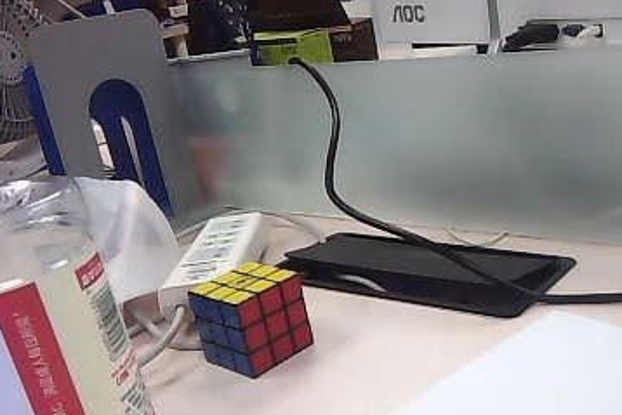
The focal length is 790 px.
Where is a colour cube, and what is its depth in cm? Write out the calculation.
Pixel: (249, 311)
Edge pixels: (198, 335), (304, 304)
Size in pixels = √((304 - 198)² + (335 - 304)²) = 110 px
Physical size ≈ 7.8 cm
Depth = focal length · physical size / size in pixels = 790 · 7.8 / 110 = 56.0 cm
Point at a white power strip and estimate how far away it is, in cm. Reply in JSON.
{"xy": [230, 242], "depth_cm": 70.5}
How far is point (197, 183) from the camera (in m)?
0.950
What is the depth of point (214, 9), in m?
1.023
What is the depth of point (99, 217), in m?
0.753
